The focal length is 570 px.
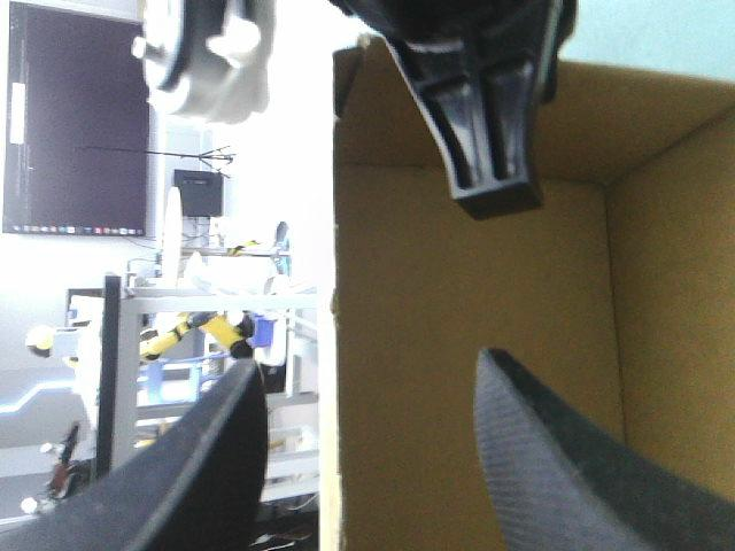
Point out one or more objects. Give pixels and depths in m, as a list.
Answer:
- brown wall [459, 288]: 0.300 m

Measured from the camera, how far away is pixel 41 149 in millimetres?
4690

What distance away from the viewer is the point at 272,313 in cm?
253.2

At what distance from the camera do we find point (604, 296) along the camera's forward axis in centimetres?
32.5

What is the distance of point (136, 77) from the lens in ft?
16.570

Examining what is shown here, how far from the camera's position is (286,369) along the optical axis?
8.581 ft

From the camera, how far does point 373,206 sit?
29.1cm

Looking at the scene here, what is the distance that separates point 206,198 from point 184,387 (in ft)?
6.272

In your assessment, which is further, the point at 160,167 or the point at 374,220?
the point at 160,167

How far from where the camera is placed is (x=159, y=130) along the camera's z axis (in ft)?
16.785

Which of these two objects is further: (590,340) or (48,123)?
(48,123)

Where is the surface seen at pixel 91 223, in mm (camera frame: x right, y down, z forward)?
(-2259, -200, 4764)

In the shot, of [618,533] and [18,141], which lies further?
[18,141]

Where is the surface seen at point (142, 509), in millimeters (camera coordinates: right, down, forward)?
(-26, 31, 68)

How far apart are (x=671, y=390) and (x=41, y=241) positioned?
5115mm

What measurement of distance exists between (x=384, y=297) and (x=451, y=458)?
0.281 ft

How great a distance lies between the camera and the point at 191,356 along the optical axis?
3800 millimetres

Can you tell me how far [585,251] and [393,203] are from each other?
119 millimetres
